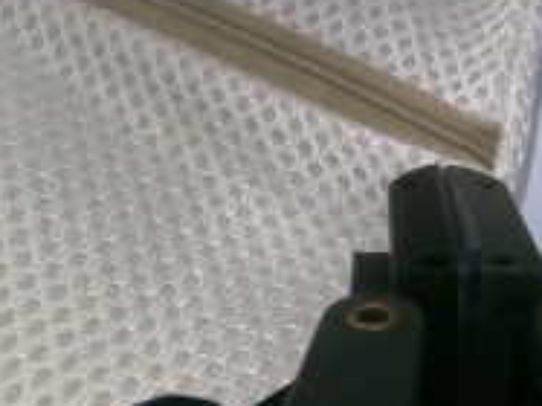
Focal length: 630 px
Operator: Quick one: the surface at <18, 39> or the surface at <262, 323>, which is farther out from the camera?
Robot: The surface at <18, 39>.
